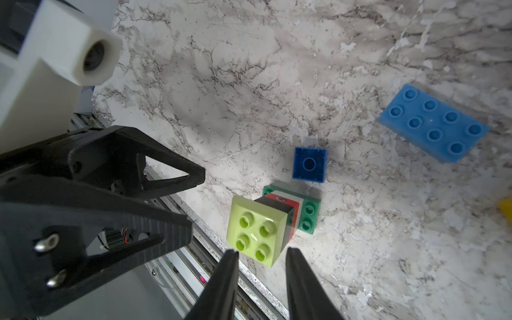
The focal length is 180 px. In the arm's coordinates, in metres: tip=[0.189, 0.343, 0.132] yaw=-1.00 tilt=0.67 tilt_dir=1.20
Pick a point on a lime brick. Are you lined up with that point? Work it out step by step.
Lime brick: pixel (258, 230)
Spot straight below the gripper: (277, 240)
Offset right in the image ≈ -0.012 m
Offset up in the image ≈ 0.007 m
Image right, in the arm's axes = (cos(yaw), sin(yaw)) = (cos(-1.00), sin(-1.00)) = (0.540, -0.841)
Image up, in the arm's axes = (-sin(yaw), cos(yaw)) = (0.841, 0.540)
Move = offset right × image right + offset up × image up = -0.012 × (0.540, -0.841) + 0.007 × (0.841, 0.540) = (-0.001, 0.014) m
New position = tip + move = (0.189, 0.343) + (-0.001, 0.014) = (0.188, 0.357) m
Length of the move = √((-0.001)² + 0.014²) = 0.014 m
Lined up (within 0.02 m)? 0.014 < 0.02, so yes
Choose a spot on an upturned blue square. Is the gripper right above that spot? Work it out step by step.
Upturned blue square: pixel (310, 164)
Spot straight below the gripper: (277, 240)
Offset right in the image ≈ 0.011 m
Offset up in the image ≈ 0.051 m
Image right, in the arm's axes = (cos(yaw), sin(yaw)) = (cos(-1.00), sin(-1.00)) = (0.540, -0.841)
Image up, in the arm's axes = (-sin(yaw), cos(yaw)) = (0.841, 0.540)
Move = offset right × image right + offset up × image up = 0.011 × (0.540, -0.841) + 0.051 × (0.841, 0.540) = (0.049, 0.018) m
New position = tip + move = (0.189, 0.343) + (0.049, 0.018) = (0.238, 0.361) m
Length of the move = √(0.049² + 0.018²) = 0.052 m
Lined up (within 0.02 m)? 0.052 ≥ 0.02, so no
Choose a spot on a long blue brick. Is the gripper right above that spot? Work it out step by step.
Long blue brick: pixel (433, 123)
Spot straight below the gripper: (277, 240)
Offset right in the image ≈ 0.110 m
Offset up in the image ≈ 0.082 m
Image right, in the arm's axes = (cos(yaw), sin(yaw)) = (cos(-1.00), sin(-1.00)) = (0.540, -0.841)
Image up, in the arm's axes = (-sin(yaw), cos(yaw)) = (0.841, 0.540)
Move = offset right × image right + offset up × image up = 0.110 × (0.540, -0.841) + 0.082 × (0.841, 0.540) = (0.128, -0.048) m
New position = tip + move = (0.189, 0.343) + (0.128, -0.048) = (0.317, 0.295) m
Length of the move = √(0.128² + (-0.048)²) = 0.137 m
Lined up (within 0.02 m)? 0.137 ≥ 0.02, so no
